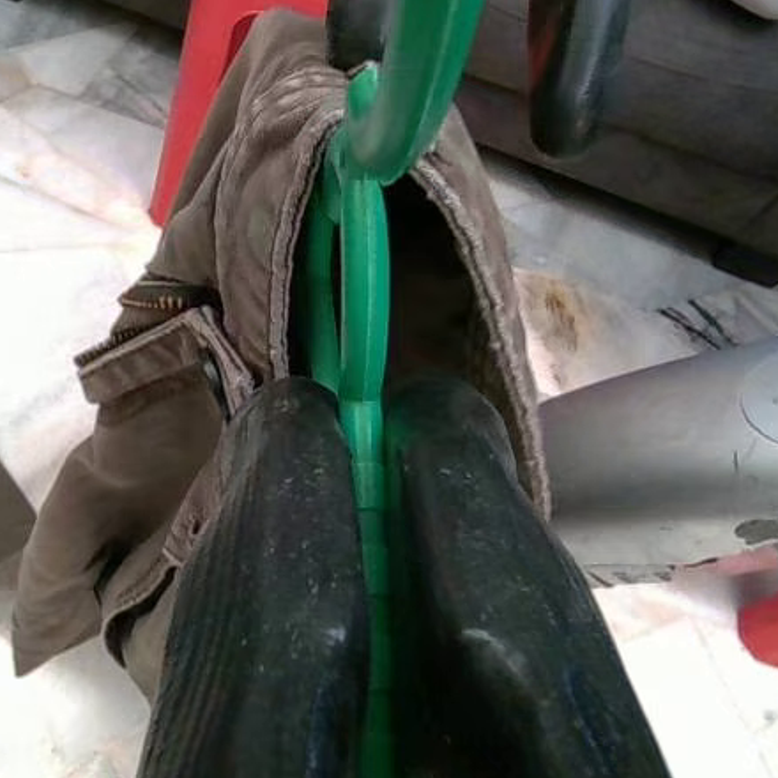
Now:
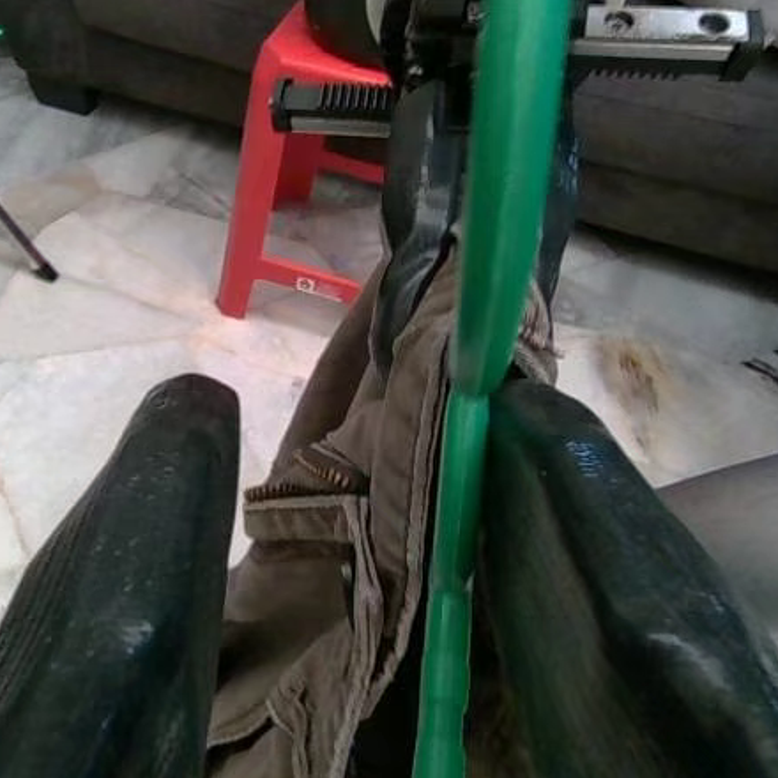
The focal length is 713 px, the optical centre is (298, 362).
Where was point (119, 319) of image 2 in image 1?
[44, 221]
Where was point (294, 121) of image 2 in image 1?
moved
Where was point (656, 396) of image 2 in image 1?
[577, 336]
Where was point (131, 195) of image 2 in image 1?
[64, 92]
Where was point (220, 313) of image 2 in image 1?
[152, 223]
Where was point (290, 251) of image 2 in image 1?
hidden
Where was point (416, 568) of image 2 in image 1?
moved
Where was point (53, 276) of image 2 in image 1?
out of view
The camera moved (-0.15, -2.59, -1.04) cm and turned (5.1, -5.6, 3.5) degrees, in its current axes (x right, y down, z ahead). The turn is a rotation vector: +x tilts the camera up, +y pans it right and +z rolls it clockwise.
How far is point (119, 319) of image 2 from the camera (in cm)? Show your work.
Match in image 1: (44, 221)
Lens distortion: small
Without the rotation = (44, 221) rotated by (-5.1, 5.6, -3.5) degrees = (117, 302)
Parallax in y = 302 - 319 = -17 px
Pixels from centre = 302 - 362 = -60 px
Depth = (focal length · move down - pixels from centre · move ahead) / parallax = (713 · (-2.59) - (-60) · (-1.04)) / (-17) = (-1846.67 - 62.4) / (-17) = -1909.07 / (-17) = 112.3 cm
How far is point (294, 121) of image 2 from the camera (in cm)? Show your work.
Match in image 1: it moved, so can't triangulate
Depth by eye ≈ 23.8 cm
